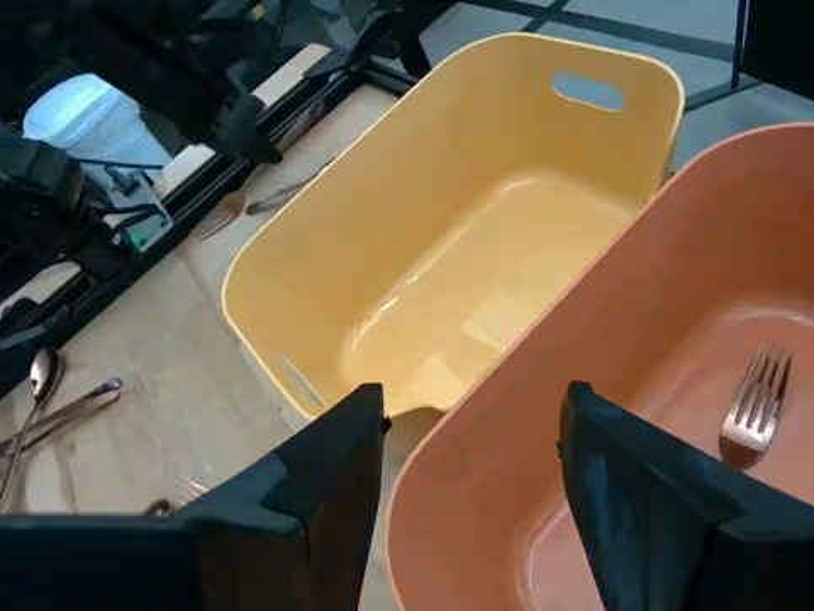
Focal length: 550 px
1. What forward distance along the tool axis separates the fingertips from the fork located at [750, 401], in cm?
16.5 centimetres
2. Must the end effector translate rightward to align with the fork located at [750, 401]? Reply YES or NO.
YES
